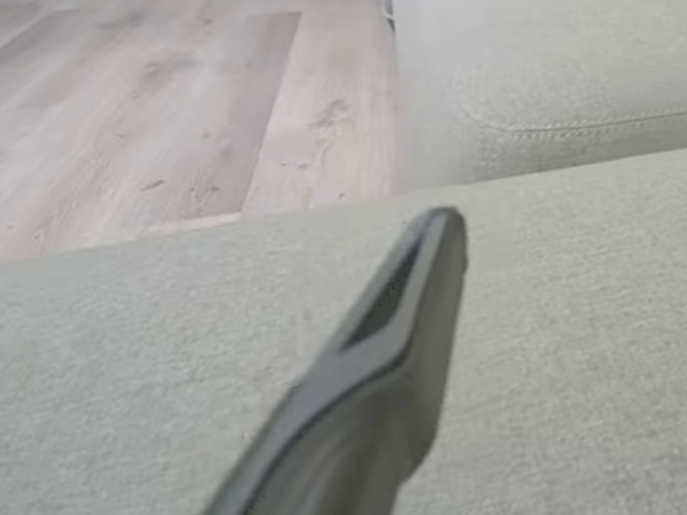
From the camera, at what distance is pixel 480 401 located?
0.261 meters

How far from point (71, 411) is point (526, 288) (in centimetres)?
15.3

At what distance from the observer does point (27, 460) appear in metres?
0.293

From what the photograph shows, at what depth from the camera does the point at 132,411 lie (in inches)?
11.87

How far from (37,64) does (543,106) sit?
178.4cm

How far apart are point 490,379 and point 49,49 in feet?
7.236

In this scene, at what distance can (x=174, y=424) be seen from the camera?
28.9 cm

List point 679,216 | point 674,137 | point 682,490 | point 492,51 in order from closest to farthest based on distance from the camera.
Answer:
point 682,490, point 679,216, point 674,137, point 492,51

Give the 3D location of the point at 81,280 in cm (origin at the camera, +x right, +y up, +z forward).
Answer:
(-10.6, -0.8, 40.5)

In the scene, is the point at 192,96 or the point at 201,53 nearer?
the point at 192,96

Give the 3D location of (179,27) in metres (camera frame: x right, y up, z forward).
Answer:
(-0.409, 0.599, 2.317)

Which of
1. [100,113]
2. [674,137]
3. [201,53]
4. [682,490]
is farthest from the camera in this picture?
[201,53]

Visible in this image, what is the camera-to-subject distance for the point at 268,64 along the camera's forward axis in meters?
1.926

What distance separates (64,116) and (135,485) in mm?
1623

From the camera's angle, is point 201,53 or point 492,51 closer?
point 492,51

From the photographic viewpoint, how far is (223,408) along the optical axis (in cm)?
29.0

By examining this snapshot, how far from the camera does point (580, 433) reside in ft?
0.781

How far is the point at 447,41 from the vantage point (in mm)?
766

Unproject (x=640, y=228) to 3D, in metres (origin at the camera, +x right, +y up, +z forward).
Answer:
(0.122, 0.011, 0.334)

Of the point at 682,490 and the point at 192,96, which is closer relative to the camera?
the point at 682,490

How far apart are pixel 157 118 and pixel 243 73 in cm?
25.5

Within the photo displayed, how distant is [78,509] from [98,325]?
10.2cm

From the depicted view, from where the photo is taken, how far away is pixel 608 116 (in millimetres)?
572
